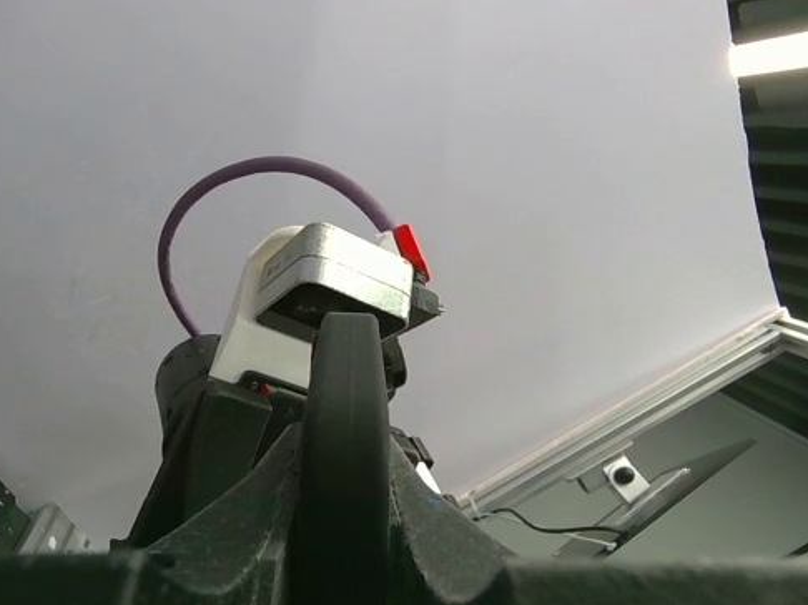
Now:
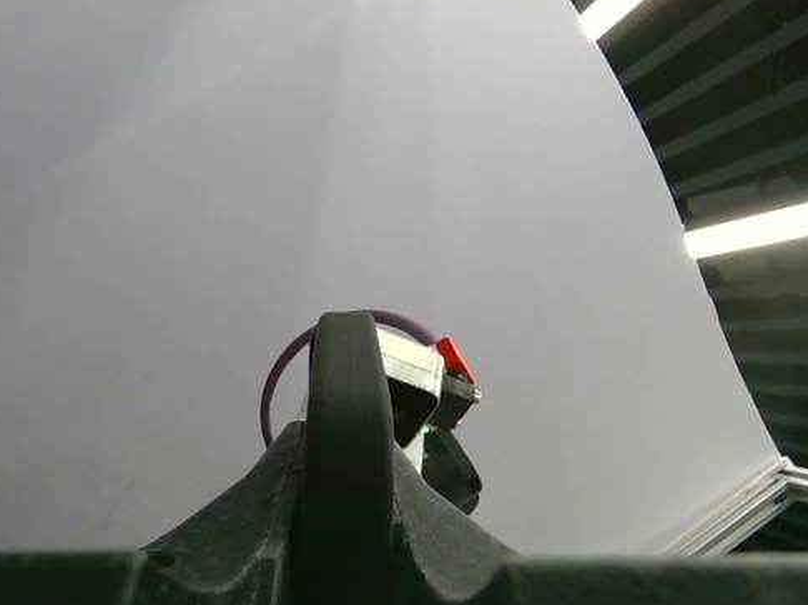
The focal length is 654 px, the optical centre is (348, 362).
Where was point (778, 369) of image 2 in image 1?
[799, 208]
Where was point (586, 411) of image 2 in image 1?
[588, 249]
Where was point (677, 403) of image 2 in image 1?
[685, 245]
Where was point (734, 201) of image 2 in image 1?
[793, 11]
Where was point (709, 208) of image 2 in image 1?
[763, 18]
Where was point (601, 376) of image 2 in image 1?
[610, 212]
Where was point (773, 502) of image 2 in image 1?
[761, 352]
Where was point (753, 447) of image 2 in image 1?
[753, 294]
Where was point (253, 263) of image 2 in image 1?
[242, 63]
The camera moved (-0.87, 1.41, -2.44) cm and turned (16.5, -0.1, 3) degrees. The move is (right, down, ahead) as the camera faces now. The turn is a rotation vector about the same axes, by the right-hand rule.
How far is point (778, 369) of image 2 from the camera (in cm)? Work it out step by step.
Match in image 1: (799, 208)
Lens distortion: small
With the camera's turn undone = (799, 208) rotated by (-16.5, 0.1, -3) degrees = (784, 376)
Shift in y = 376 - 369 = 7 px, too small to triangulate
Depth by eye ≈ 274.6 cm
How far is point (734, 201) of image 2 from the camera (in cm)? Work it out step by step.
Match in image 1: (793, 11)
Lens distortion: small
With the camera's turn undone = (793, 11) rotated by (-16.5, 0.1, -3) degrees = (736, 206)
Shift in y = 206 - 201 = 5 px, too small to triangulate
Depth by eye ≈ 242.6 cm
